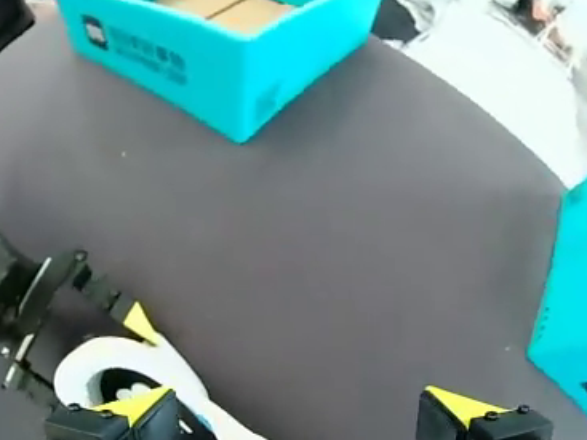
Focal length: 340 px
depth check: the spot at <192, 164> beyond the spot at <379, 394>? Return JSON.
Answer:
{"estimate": true}
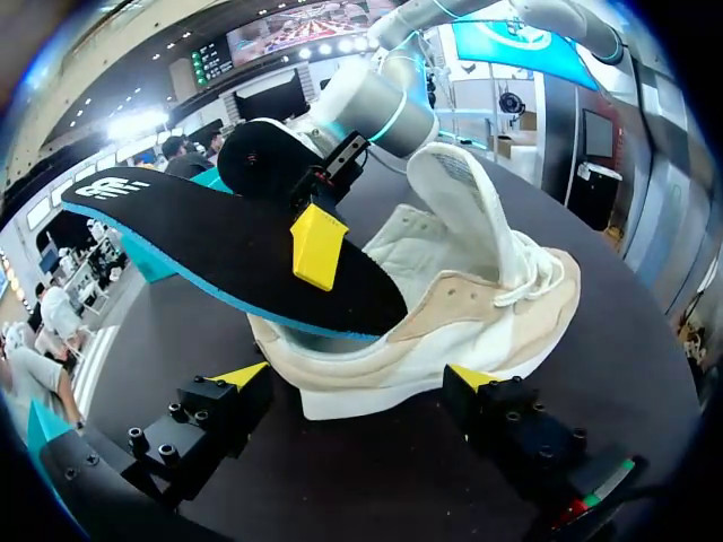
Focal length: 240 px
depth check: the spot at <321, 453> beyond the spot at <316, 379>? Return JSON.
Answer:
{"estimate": true}
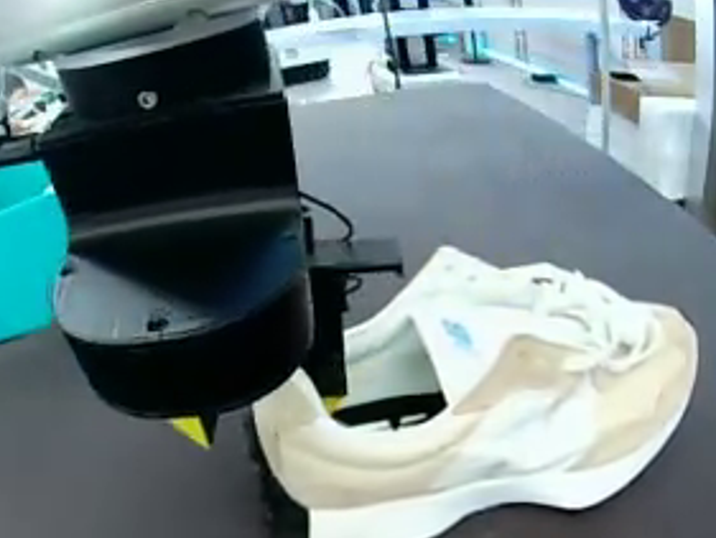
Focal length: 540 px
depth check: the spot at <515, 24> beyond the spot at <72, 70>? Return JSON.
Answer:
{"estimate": true}
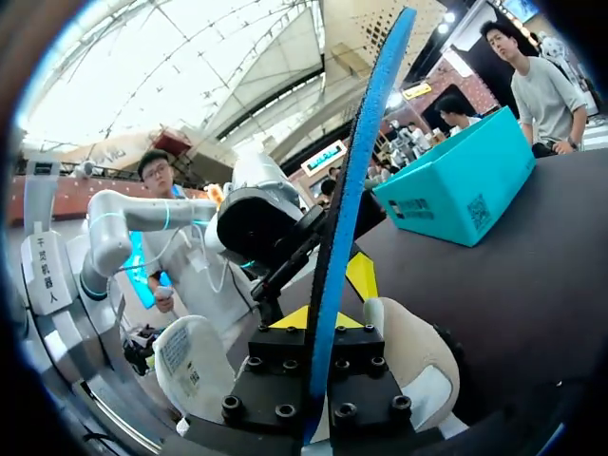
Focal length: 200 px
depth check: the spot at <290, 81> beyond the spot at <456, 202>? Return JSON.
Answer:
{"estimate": true}
